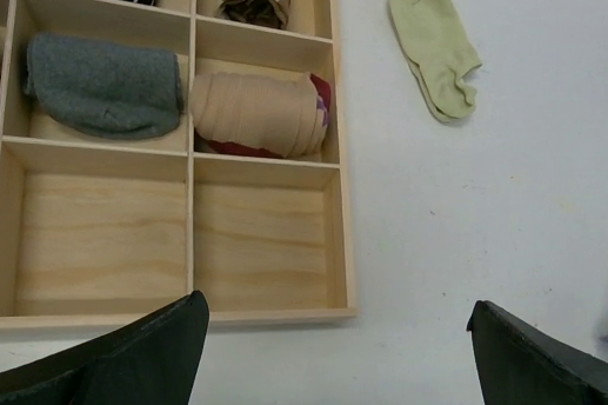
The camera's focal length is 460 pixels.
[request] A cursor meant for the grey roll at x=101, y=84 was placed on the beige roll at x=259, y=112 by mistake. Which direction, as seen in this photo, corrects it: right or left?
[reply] Left.
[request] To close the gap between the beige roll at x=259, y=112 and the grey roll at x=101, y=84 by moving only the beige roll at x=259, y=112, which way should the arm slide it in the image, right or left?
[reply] Left.
